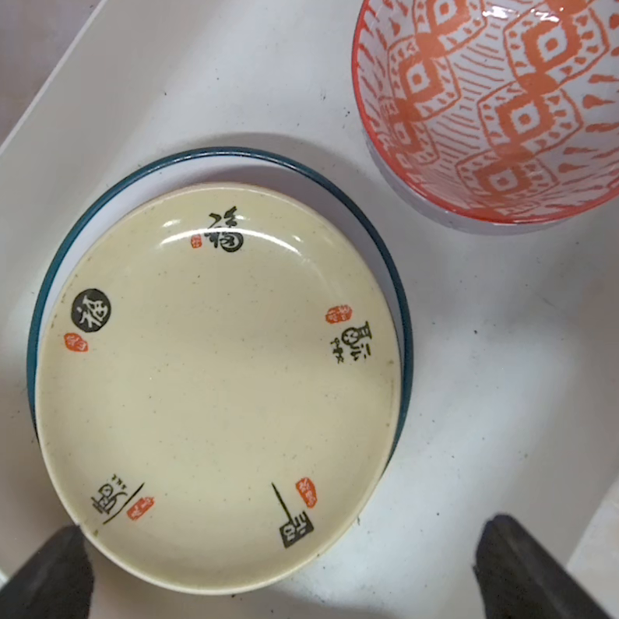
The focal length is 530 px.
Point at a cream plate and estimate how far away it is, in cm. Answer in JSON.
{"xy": [219, 348], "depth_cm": 22.7}
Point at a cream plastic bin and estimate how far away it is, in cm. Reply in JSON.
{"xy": [562, 319], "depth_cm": 24.8}
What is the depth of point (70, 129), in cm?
25.1
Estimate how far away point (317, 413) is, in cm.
21.6
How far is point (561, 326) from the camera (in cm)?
24.7
